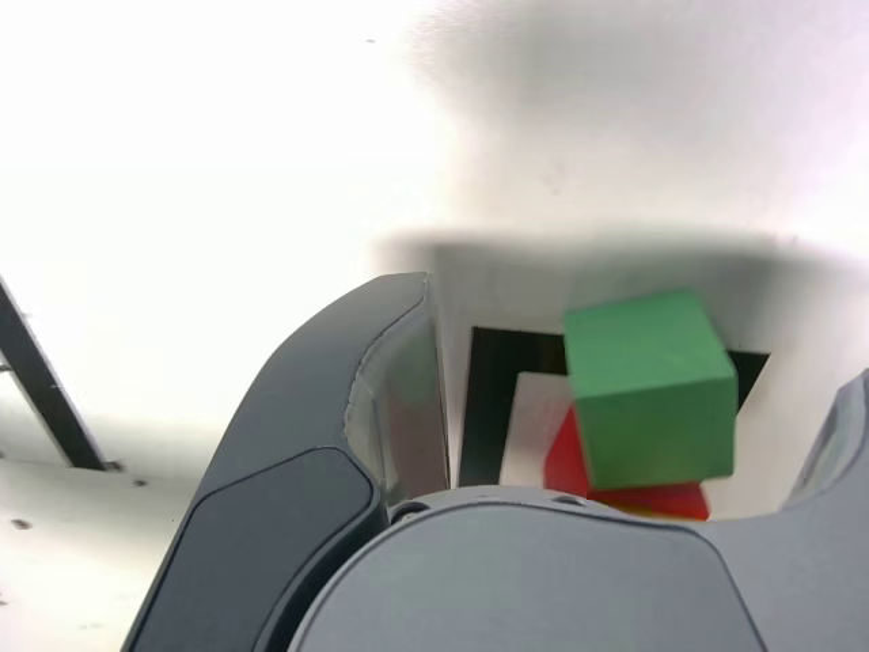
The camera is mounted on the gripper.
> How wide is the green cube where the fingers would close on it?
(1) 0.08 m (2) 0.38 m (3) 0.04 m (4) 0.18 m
(3)
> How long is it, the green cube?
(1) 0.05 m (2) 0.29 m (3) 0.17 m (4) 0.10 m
(1)
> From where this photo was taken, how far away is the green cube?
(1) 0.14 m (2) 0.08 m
(1)
